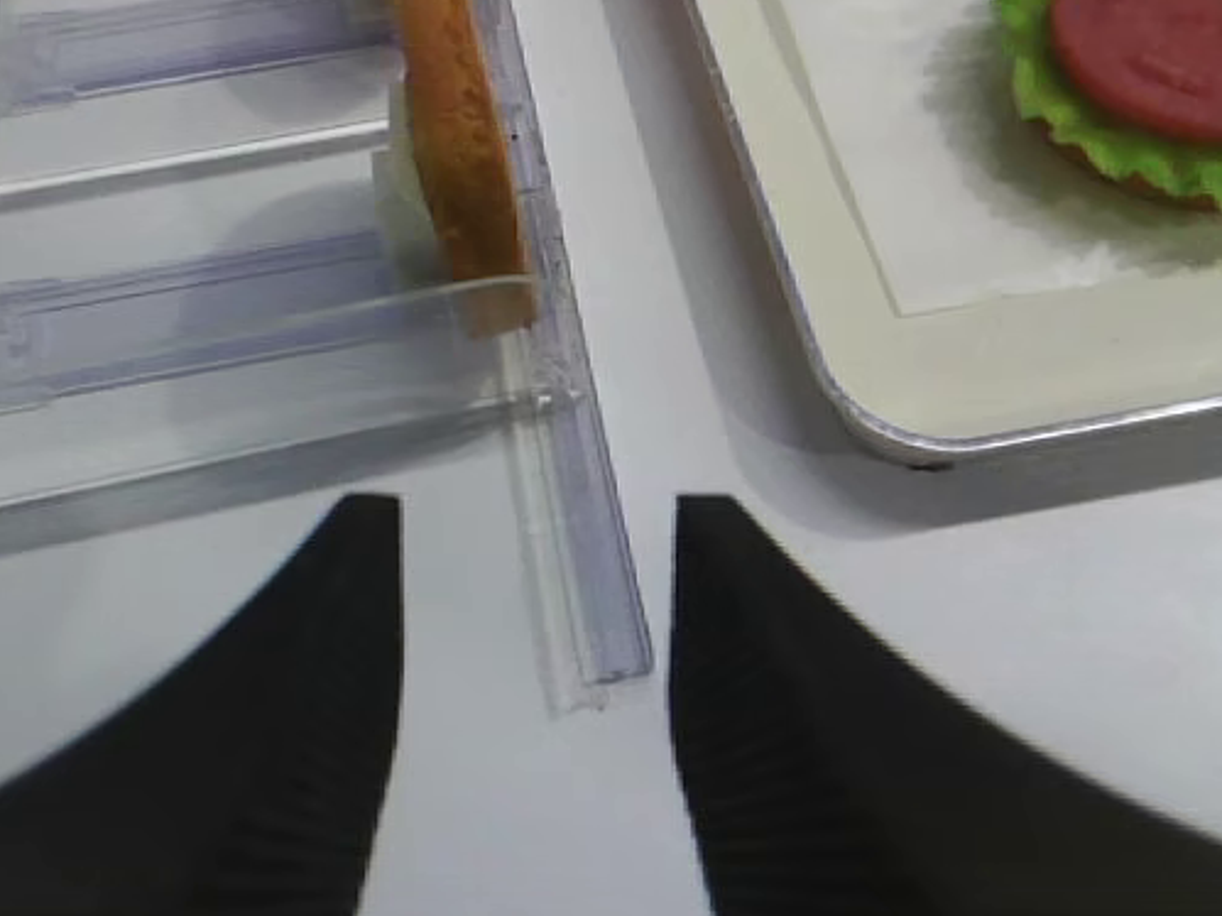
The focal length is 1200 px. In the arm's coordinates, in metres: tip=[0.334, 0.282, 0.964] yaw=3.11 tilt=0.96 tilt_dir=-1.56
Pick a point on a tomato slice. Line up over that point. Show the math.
Tomato slice: at (1181, 28)
Where the gripper would land: (576, 852)
Error right in the image ≈ 0.175 m
Error up in the image ≈ 0.204 m
Image right, in the arm's axes = (cos(yaw), sin(yaw)) = (cos(3.11), sin(3.11)) = (-1.000, 0.032)
Image up, in the arm's axes = (-sin(yaw), cos(yaw)) = (-0.032, -1.000)
Move = error right * image right + error up * image up = 0.175 * (-1.000, 0.032) + 0.204 * (-0.032, -1.000) = (-0.182, -0.198) m
Goal = tip + move = (0.334, 0.282) + (-0.182, -0.198) = (0.152, 0.084) m
Length of the move = sqrt((-0.182)^2 + (-0.198)^2) = 0.269 m
Lined up already (within 0.02 m)? 0.269 >= 0.02, so no
